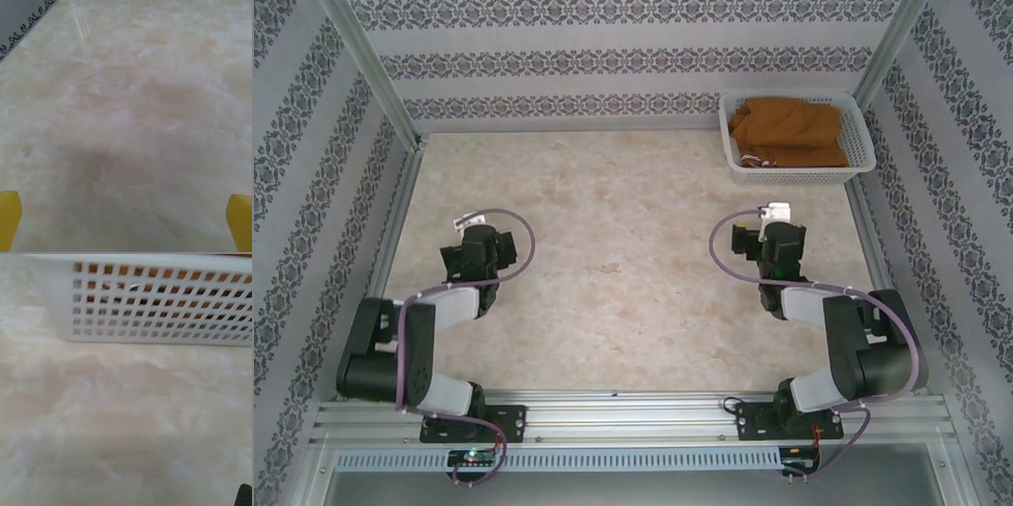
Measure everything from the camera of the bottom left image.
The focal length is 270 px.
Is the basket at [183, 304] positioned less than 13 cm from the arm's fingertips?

no

